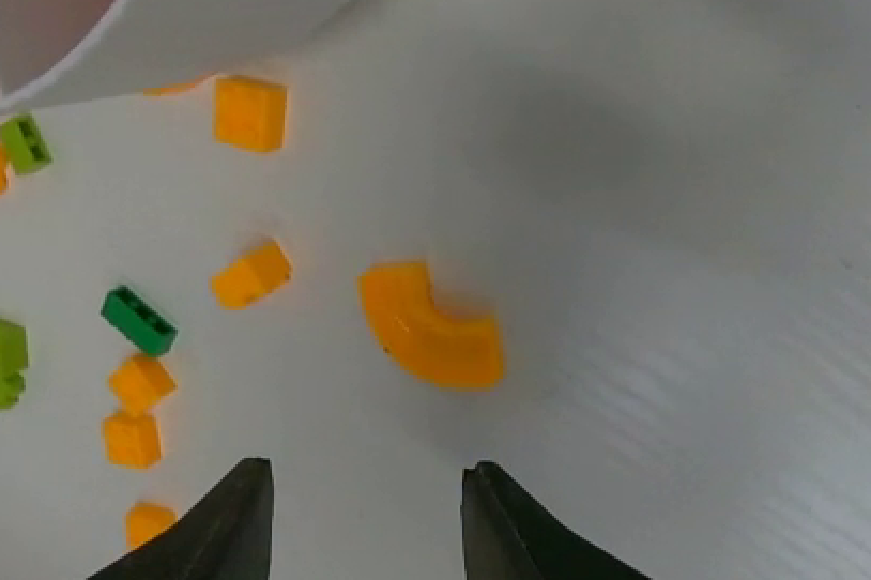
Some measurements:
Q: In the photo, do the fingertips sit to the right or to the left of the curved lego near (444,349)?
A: Left
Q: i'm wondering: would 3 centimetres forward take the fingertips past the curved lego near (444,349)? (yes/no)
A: No
